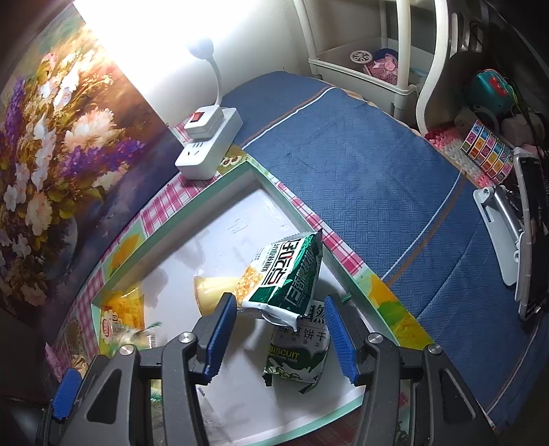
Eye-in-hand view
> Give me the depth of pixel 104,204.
It's 228 millimetres away.
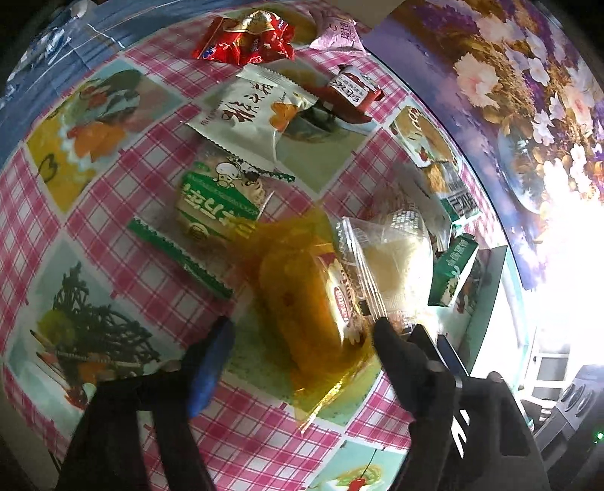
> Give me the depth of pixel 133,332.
It's 100 millimetres away.
